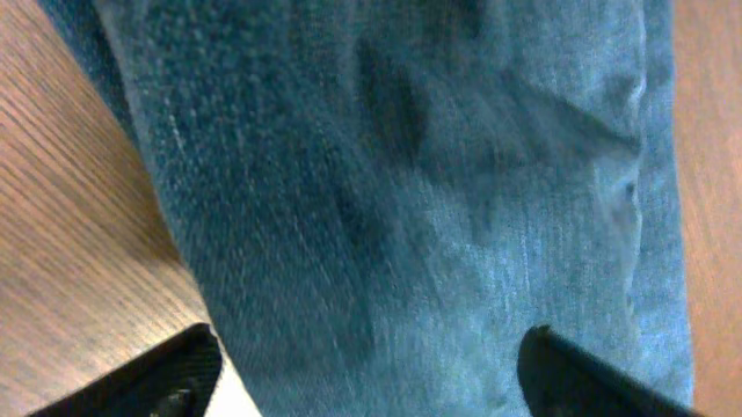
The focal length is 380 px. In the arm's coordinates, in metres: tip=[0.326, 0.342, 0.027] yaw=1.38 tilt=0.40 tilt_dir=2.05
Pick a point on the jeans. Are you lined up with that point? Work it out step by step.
Jeans: pixel (406, 151)
Where the gripper would land: (335, 293)
Error right in the picture ≈ 0.019 m
Error up in the picture ≈ 0.048 m
Picture right, in the arm's axes = (cos(yaw), sin(yaw)) = (cos(1.38), sin(1.38)) = (0.190, 0.982)
Picture up, in the arm's axes = (-sin(yaw), cos(yaw)) = (-0.982, 0.190)
Move = error right · picture right + error up · picture up = 0.019 · (0.190, 0.982) + 0.048 · (-0.982, 0.190) = (-0.044, 0.028) m
Goal = tip + move = (0.326, 0.342) + (-0.044, 0.028) = (0.282, 0.370) m
Length of the move = √((-0.044)² + 0.028²) = 0.052 m
Lined up (within 0.02 m)? 0.052 ≥ 0.02, so no
